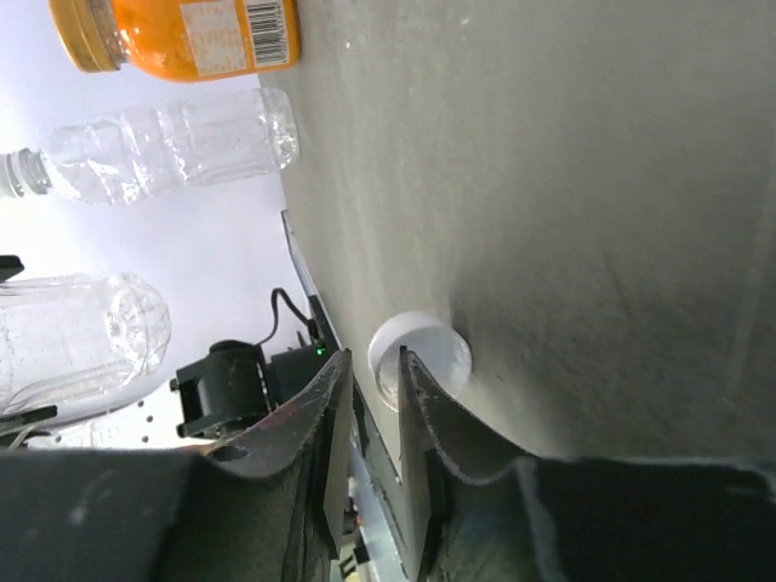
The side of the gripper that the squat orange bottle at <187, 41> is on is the left.
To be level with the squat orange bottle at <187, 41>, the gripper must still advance 17.5 cm.
